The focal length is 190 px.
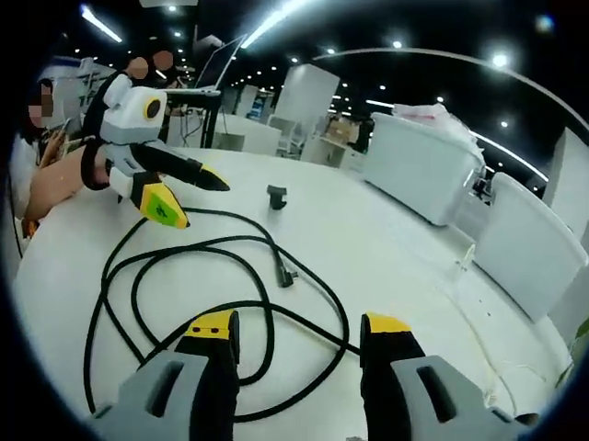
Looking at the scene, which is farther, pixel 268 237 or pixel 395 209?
pixel 395 209

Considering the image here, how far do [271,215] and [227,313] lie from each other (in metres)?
0.19

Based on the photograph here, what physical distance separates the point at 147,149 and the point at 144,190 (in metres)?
0.12

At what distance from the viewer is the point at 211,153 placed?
0.47 meters

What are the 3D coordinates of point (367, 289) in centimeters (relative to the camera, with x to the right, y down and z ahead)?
(6.6, 7.3, 18.9)

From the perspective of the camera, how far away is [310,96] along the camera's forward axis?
14.008 feet

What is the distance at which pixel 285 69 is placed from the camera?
4.50 metres

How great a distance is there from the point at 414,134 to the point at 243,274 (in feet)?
2.02

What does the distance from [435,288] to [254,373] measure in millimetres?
256

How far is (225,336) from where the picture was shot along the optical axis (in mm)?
70

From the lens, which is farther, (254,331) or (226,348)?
(254,331)

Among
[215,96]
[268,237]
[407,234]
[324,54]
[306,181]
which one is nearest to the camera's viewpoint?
[268,237]

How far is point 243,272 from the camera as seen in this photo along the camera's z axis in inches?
6.35

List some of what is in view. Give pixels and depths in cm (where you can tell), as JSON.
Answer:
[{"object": "strap", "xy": [276, 196], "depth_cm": 32.5}, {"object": "cable", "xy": [184, 266]}]

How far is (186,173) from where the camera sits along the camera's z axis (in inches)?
8.23

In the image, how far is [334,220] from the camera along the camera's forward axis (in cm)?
31.5

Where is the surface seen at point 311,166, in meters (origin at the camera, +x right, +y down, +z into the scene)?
(0.023, -0.185, 0.650)

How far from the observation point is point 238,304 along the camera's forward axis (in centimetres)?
12.6
